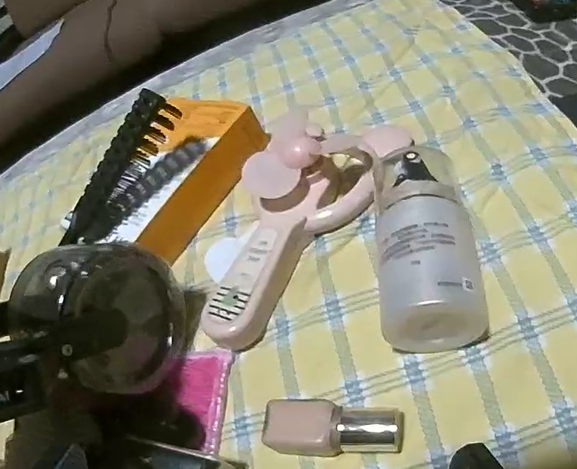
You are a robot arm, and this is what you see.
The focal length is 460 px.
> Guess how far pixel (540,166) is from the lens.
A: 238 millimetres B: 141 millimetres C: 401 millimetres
A
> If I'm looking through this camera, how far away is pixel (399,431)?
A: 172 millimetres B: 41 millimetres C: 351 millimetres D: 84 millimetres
A
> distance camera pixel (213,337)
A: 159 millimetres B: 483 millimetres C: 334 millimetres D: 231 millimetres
D
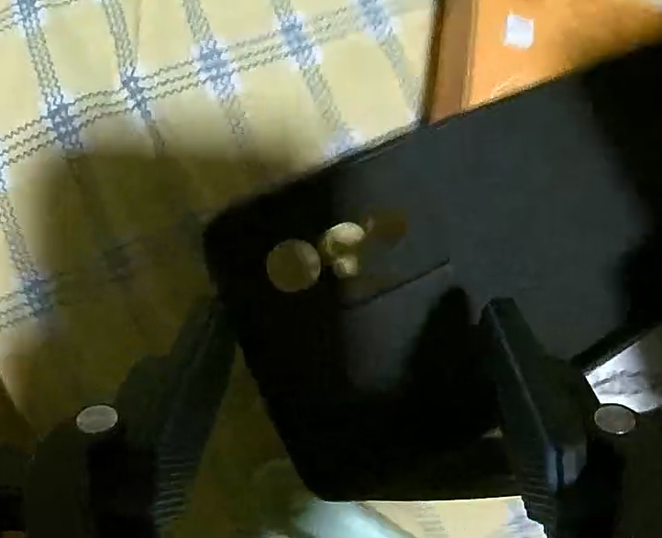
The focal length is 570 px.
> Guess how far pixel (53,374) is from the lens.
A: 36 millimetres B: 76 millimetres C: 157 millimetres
C
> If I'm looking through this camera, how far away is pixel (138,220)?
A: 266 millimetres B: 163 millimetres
B
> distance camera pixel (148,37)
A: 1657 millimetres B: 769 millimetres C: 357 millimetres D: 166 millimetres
D
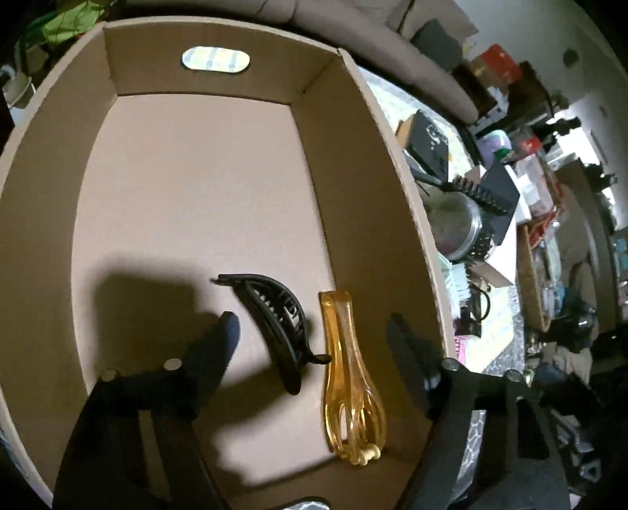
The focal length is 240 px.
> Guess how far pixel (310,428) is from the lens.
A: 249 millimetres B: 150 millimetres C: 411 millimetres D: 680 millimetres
B
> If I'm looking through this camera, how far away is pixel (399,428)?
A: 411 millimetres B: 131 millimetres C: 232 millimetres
B
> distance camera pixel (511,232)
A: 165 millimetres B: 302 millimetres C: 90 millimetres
B
